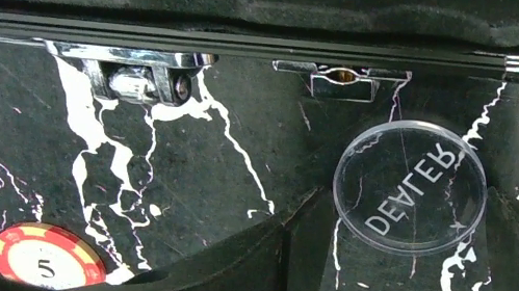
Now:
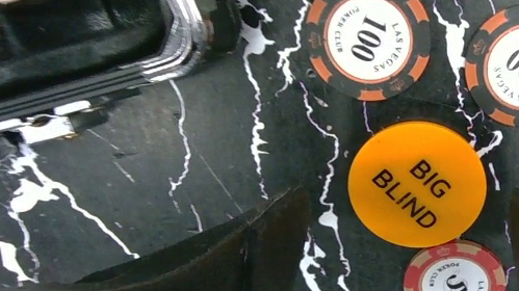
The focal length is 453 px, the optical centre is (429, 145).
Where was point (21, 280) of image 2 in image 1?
[124, 188]
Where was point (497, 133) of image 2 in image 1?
out of view
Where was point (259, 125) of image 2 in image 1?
[484, 119]
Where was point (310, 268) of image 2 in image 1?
[453, 267]
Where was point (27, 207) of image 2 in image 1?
[169, 117]
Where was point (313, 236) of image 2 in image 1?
[474, 240]
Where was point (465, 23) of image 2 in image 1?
out of view
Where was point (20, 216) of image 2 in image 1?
[155, 124]
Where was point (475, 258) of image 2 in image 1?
out of view
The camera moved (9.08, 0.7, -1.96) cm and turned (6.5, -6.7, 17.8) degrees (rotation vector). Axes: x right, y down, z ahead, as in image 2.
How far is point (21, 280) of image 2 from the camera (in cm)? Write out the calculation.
Same point in image 1: (124, 188)
Lens distortion: too large to triangulate
Estimated depth ≈ 18.2 cm
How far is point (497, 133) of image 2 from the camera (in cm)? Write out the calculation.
Same point in image 1: out of view, so can't triangulate
Estimated depth ≈ 15.6 cm
